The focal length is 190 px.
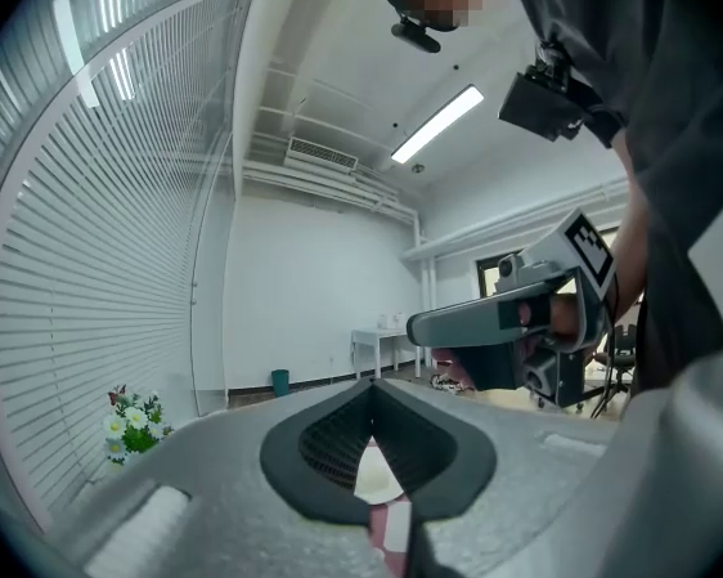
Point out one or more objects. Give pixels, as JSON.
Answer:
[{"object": "red check", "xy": [376, 474]}]

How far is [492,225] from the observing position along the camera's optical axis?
209.2 cm

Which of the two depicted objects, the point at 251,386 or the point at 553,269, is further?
the point at 251,386

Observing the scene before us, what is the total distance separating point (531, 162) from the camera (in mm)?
1886

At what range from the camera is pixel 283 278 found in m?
2.515

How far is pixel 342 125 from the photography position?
2140mm

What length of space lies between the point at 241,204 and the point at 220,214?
1.056 metres

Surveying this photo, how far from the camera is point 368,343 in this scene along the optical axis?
8.344 ft

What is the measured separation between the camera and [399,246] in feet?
12.067

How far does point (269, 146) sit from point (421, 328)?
3098 millimetres

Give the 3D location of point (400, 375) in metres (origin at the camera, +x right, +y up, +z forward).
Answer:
(0.612, -1.376, 2.876)

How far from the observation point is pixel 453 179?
3.004 meters

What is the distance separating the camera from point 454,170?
2.902m

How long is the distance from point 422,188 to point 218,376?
4.266m

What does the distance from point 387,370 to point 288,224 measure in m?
2.811

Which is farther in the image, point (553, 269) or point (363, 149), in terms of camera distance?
point (363, 149)

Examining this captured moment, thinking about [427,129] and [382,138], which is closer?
[427,129]

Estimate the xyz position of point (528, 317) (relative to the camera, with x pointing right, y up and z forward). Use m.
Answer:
(0.120, -0.021, 0.111)
